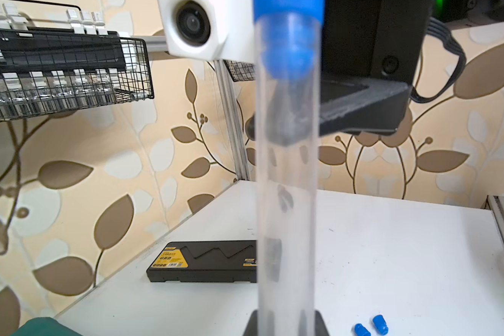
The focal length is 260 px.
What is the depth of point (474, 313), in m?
0.36
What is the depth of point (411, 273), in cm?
43.8
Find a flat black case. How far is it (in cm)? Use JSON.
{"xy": [202, 266], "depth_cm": 48.0}
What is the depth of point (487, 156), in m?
0.58
